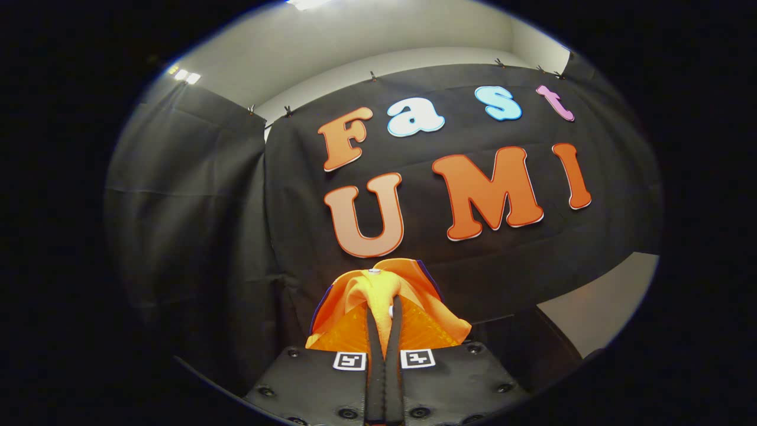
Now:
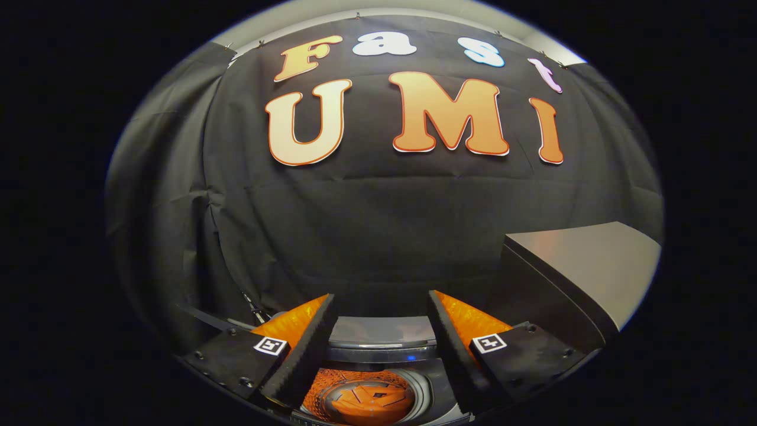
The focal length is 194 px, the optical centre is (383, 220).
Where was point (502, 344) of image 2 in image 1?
on the gripper
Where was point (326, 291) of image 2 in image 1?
hidden
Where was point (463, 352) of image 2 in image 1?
on the gripper
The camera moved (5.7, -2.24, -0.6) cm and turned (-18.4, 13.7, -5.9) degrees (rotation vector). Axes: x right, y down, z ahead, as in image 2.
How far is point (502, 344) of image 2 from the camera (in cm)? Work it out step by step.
In image 1: it moves with the camera, so can't triangulate
Estimated depth ~ 6.0 cm
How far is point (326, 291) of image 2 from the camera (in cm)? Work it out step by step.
In image 1: hidden, so can't triangulate
Estimated depth ~ 67.5 cm
